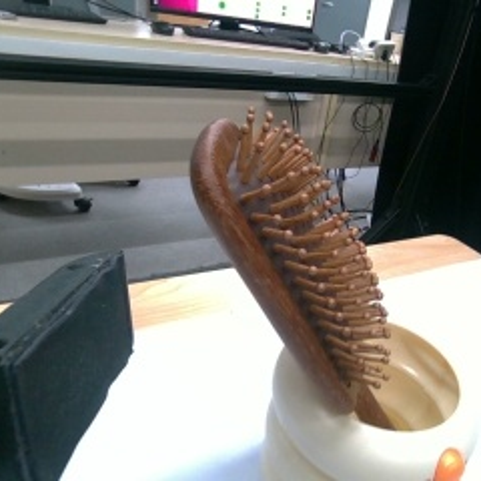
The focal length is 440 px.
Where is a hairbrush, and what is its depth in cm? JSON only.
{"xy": [293, 245], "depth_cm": 14.5}
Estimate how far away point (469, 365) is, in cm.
37.3
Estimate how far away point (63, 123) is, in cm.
118.9
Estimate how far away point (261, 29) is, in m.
1.624
